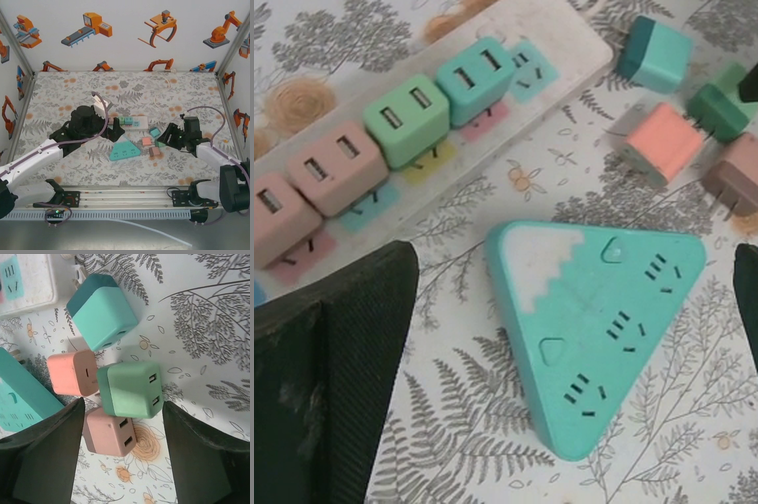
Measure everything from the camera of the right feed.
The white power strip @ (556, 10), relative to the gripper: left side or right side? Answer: Left
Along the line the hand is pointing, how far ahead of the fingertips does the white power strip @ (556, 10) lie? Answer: Approximately 23.3 centimeters
